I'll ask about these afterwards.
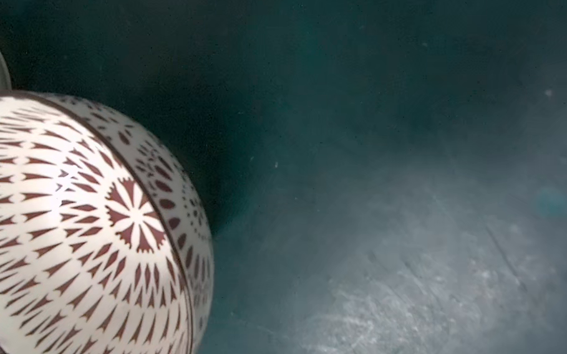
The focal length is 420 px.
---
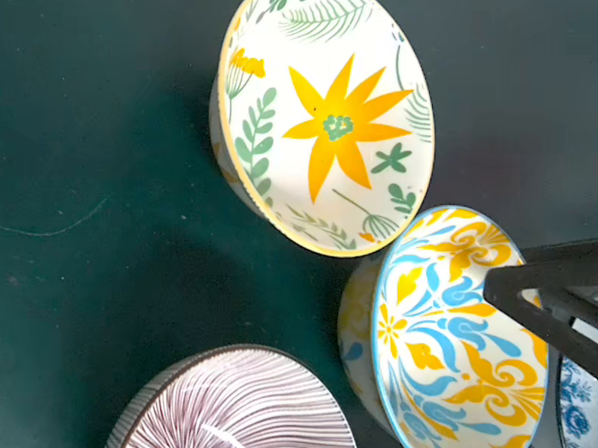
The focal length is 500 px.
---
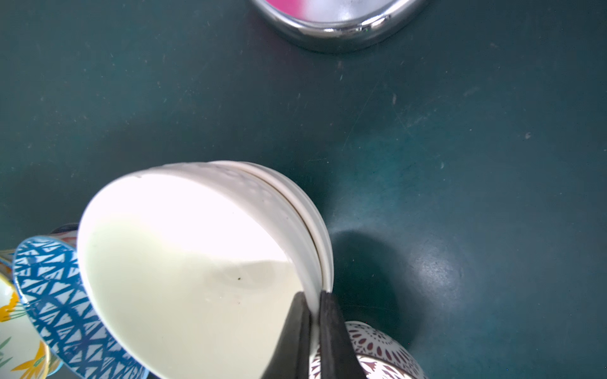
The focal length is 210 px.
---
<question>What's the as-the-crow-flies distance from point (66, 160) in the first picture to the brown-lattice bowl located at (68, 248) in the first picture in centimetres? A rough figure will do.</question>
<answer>About 4 cm.</answer>
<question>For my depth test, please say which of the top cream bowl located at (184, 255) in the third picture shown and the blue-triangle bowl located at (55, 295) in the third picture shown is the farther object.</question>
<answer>The blue-triangle bowl.</answer>
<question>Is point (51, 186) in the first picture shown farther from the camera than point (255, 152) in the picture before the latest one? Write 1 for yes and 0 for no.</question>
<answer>0</answer>
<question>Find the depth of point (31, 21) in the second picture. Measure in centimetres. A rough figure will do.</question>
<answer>About 20 cm.</answer>
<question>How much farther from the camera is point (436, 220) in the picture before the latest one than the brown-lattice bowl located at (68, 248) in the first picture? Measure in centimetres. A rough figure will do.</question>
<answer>11 cm.</answer>
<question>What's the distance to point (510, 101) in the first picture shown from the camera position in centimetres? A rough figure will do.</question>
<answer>About 13 cm.</answer>
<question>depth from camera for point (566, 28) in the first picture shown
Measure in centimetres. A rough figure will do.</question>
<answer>About 13 cm.</answer>
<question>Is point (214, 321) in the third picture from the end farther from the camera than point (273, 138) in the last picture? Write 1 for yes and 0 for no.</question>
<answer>1</answer>
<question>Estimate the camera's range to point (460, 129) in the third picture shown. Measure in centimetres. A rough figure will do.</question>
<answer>About 14 cm.</answer>
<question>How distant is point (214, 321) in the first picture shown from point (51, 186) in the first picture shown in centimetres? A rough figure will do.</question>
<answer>About 9 cm.</answer>
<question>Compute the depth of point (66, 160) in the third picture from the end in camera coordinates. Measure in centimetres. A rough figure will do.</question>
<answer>About 16 cm.</answer>
